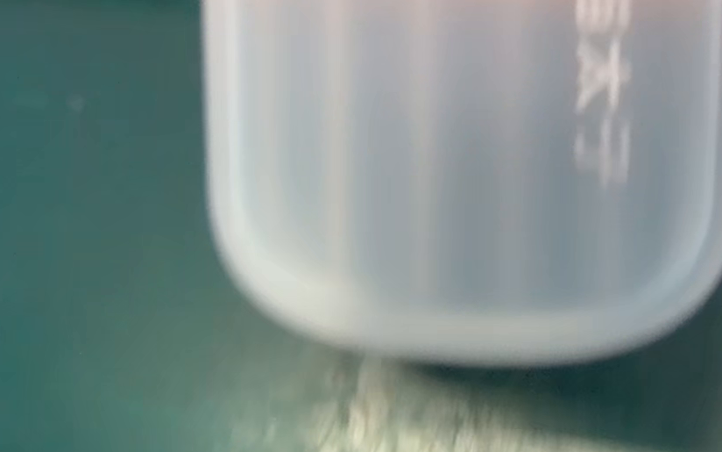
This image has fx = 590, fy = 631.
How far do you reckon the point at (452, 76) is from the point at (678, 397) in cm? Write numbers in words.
Eight centimetres.
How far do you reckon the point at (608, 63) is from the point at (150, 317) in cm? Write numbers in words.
Eleven centimetres.
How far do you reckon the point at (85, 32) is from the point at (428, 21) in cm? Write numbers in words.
Nine centimetres.
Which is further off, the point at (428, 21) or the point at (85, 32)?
The point at (85, 32).
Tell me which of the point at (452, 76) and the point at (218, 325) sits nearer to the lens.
The point at (452, 76).
